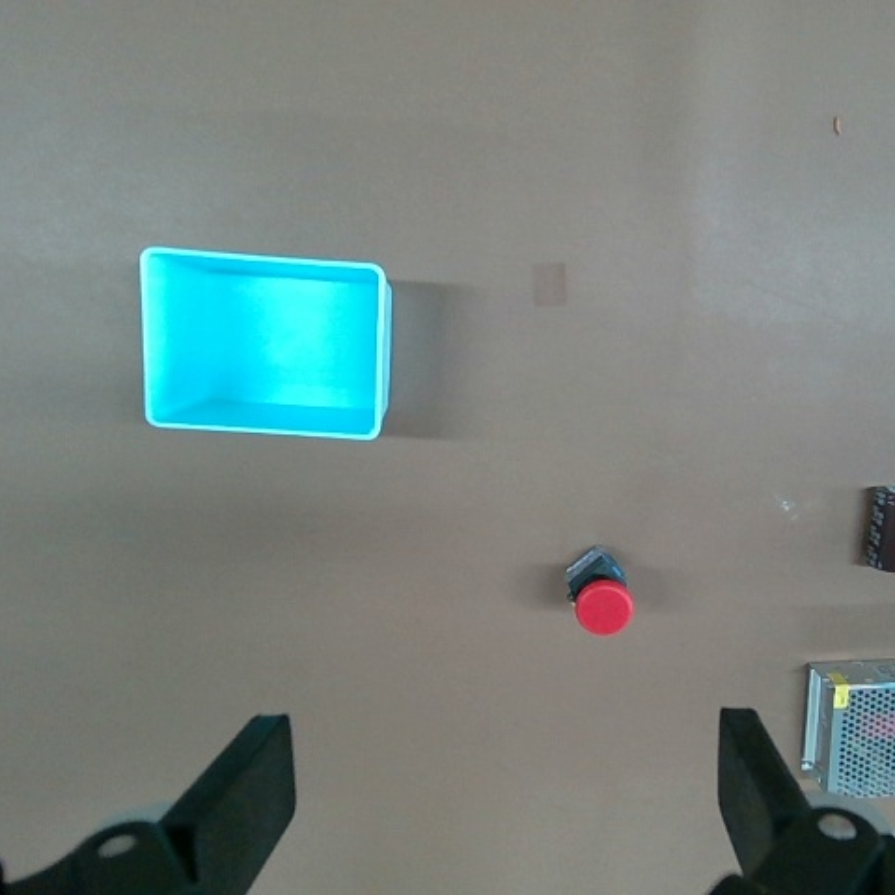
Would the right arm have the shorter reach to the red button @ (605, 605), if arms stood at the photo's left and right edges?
Yes.
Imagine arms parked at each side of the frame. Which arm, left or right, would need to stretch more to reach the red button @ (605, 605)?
Left.
